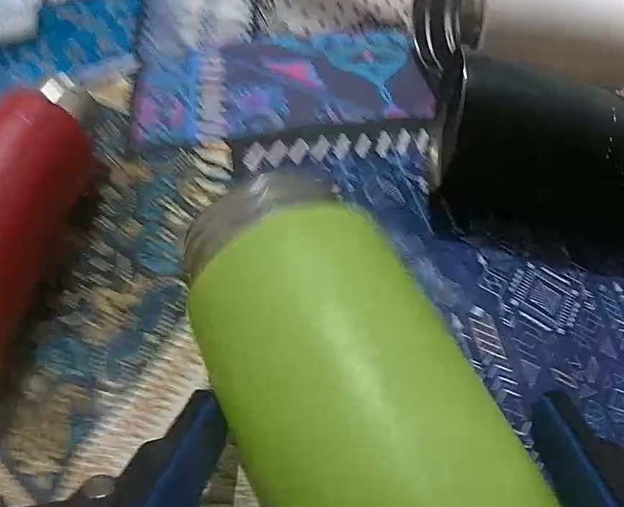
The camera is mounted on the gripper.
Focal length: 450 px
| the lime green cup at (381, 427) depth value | 81 millimetres |
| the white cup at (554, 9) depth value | 178 millimetres |
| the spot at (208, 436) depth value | 104 millimetres |
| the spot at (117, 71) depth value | 240 millimetres |
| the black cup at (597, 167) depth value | 141 millimetres |
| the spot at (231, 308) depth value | 106 millimetres |
